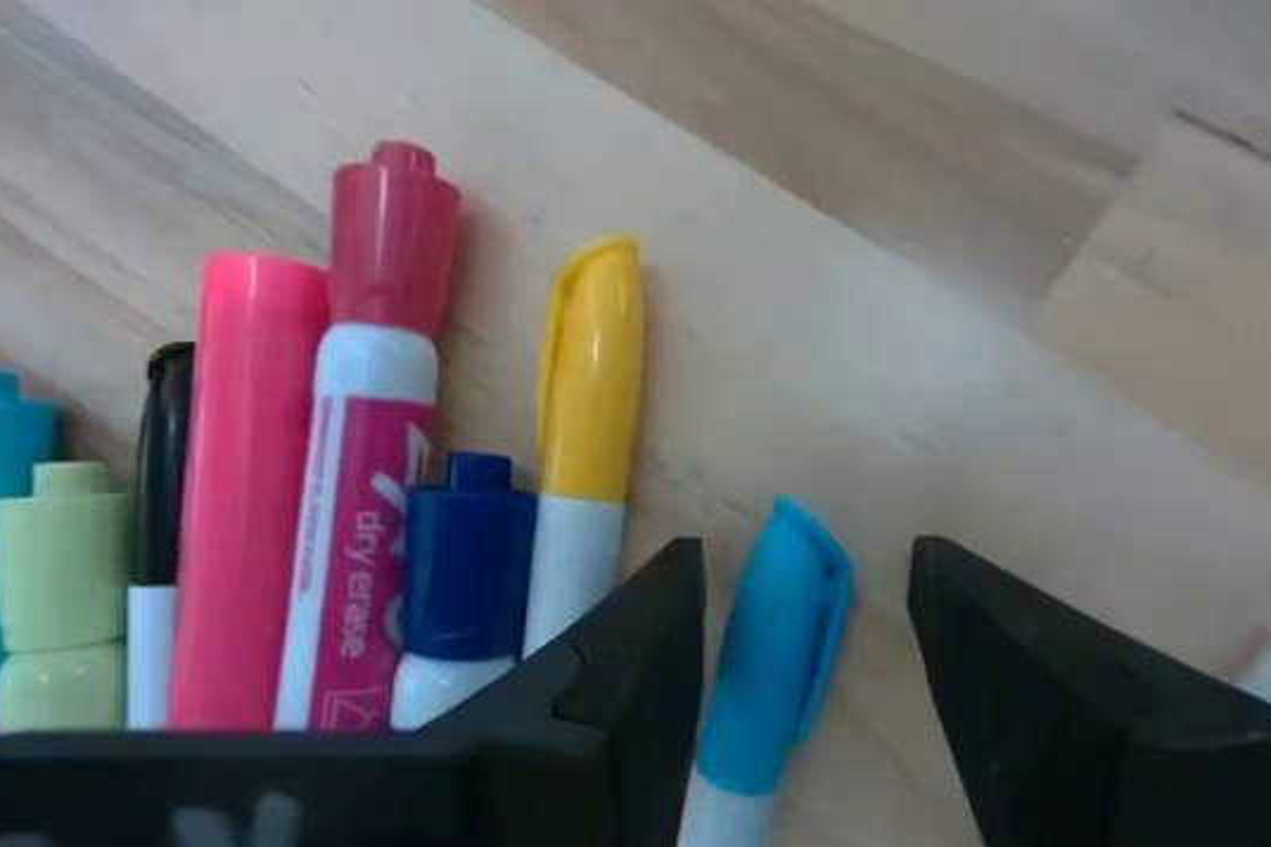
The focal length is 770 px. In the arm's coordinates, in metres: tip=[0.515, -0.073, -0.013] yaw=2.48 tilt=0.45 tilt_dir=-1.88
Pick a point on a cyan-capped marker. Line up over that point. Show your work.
Cyan-capped marker: pixel (771, 629)
Where the gripper would land: (813, 560)
Gap right in the picture ≈ -0.005 m
Gap up in the picture ≈ -0.009 m
Picture right, in the arm's axes = (cos(yaw), sin(yaw)) = (cos(2.48), sin(2.48)) = (-0.789, 0.614)
Picture up, in the arm's axes = (-sin(yaw), cos(yaw)) = (-0.614, -0.789)
Move = gap right * picture right + gap up * picture up = -0.005 * (-0.789, 0.614) + (-0.009) * (-0.614, -0.789) = (0.009, 0.004) m
Target = tip + move = (0.515, -0.073) + (0.009, 0.004) = (0.524, -0.069) m
Distance to move = sqrt(0.009^2 + 0.004^2) = 0.010 m
Lined up before moving (within 0.02 m)? 0.010 < 0.02, so yes
